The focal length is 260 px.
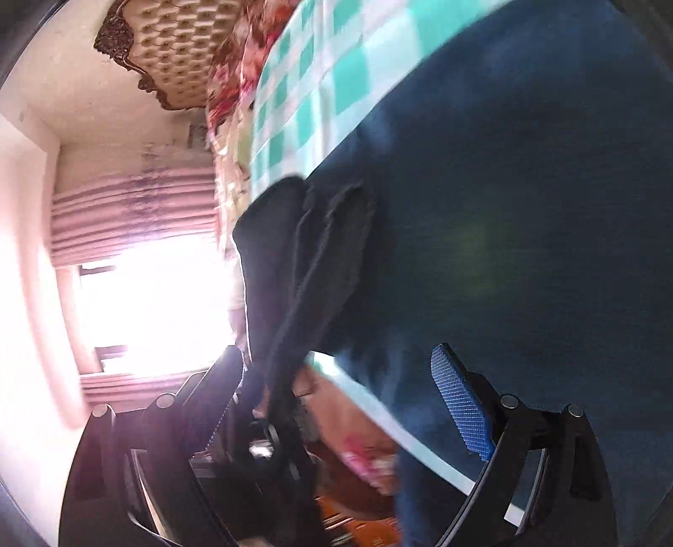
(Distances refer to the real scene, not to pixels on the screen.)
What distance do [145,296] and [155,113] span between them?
1.79 metres

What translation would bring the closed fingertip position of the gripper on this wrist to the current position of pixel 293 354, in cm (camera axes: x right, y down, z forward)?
(-3.0, 1.2, 3.3)

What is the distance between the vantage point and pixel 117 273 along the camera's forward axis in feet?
6.05

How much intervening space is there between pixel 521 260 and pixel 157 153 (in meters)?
3.00

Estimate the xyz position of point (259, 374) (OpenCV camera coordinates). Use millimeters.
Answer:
(-59, 71, 179)

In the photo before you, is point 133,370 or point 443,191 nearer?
point 443,191

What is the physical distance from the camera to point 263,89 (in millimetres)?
439

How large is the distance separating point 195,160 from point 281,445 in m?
2.82

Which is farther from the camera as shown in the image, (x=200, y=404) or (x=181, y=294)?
(x=181, y=294)

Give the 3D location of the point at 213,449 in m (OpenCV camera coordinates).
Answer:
(-0.112, 0.151, 0.176)

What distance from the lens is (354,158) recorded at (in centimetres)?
17.6

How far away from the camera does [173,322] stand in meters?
2.18

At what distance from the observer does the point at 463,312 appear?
4.41 inches

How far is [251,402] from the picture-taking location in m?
0.18

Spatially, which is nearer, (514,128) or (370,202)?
(514,128)

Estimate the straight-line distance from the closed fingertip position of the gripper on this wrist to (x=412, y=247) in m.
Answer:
0.07

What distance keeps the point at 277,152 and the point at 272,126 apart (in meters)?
0.07

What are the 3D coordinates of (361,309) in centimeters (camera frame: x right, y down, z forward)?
(1.7, 2.3, 19.6)

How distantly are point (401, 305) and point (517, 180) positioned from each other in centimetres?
9.9

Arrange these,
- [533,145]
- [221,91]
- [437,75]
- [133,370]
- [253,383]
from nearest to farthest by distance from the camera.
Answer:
[533,145], [437,75], [253,383], [221,91], [133,370]

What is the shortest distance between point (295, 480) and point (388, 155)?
8.37 inches

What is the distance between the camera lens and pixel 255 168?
1.631ft

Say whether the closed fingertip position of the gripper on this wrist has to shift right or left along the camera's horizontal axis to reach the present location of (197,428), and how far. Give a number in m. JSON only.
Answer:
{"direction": "left", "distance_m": 0.047}

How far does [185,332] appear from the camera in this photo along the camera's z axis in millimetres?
2246

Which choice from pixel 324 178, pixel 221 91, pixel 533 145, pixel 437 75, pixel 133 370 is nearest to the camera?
pixel 533 145

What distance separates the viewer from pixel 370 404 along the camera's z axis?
211 millimetres

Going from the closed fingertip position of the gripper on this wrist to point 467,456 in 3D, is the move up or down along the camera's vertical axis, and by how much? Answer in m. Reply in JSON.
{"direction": "down", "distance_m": 0.065}
